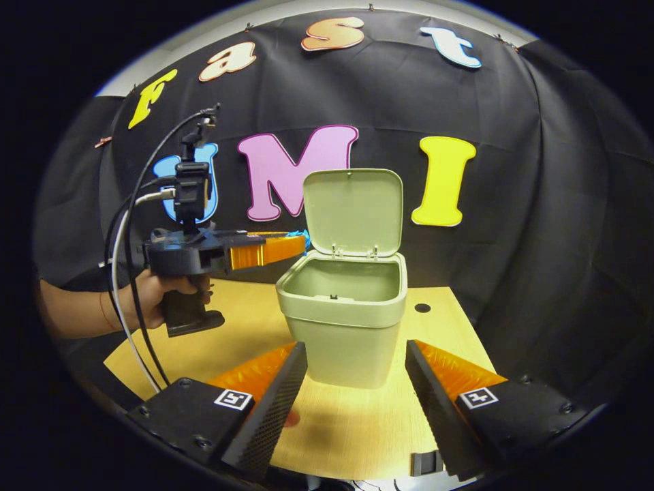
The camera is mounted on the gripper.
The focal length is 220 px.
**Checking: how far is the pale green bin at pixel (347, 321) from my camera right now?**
approx. 26.6 centimeters

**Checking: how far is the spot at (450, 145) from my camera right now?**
approx. 46.5 centimeters

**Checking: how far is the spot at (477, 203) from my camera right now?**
approx. 52.8 centimeters

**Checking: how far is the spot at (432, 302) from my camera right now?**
approx. 64.0 centimeters

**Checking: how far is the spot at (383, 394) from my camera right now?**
approx. 33.3 centimeters

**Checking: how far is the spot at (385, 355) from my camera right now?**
approx. 28.7 centimeters

